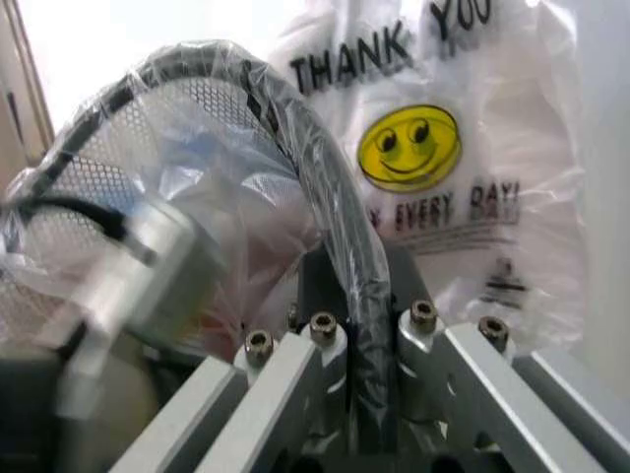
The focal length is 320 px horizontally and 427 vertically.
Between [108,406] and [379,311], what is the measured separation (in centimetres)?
10.5

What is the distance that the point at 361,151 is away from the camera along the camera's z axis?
37.2cm

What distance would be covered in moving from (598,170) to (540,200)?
0.284 ft

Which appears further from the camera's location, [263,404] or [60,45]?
[60,45]

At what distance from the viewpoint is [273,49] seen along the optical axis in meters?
0.368

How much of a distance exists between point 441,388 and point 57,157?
194mm

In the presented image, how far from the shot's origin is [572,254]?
0.279 metres

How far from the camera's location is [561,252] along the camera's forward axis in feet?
0.940

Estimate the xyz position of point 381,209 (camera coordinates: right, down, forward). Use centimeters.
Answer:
(8.0, -2.6, 37.2)

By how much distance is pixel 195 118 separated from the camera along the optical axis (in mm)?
152

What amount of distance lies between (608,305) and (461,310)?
14.8 cm

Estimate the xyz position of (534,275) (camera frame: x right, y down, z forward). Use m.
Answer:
(0.218, 0.027, 0.311)

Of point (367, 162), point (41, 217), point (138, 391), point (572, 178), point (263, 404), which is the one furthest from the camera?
point (367, 162)

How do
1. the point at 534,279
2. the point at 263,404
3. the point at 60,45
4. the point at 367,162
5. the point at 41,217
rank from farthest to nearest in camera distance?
the point at 60,45 → the point at 367,162 → the point at 534,279 → the point at 41,217 → the point at 263,404

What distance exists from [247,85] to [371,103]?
258 millimetres

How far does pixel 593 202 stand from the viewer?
0.323m

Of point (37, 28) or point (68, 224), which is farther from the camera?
point (37, 28)

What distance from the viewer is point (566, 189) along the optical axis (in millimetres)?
269

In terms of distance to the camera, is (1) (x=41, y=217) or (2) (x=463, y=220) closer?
(1) (x=41, y=217)

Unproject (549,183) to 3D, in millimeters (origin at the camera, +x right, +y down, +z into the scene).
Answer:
(209, -36, 279)

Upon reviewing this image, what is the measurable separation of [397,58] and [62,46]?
27.31 inches

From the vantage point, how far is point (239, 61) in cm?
13.0

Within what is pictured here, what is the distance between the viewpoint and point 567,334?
286mm
